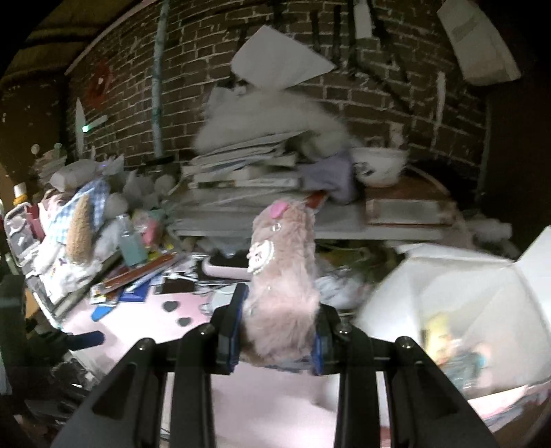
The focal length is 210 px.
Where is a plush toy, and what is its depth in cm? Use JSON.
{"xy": [282, 304], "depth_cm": 9.2}
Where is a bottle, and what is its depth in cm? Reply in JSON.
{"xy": [131, 244], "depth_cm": 32.1}
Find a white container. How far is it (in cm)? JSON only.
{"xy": [379, 167], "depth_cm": 30.4}
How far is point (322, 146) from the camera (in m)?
0.425
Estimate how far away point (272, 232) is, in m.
0.124
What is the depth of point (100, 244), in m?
0.282
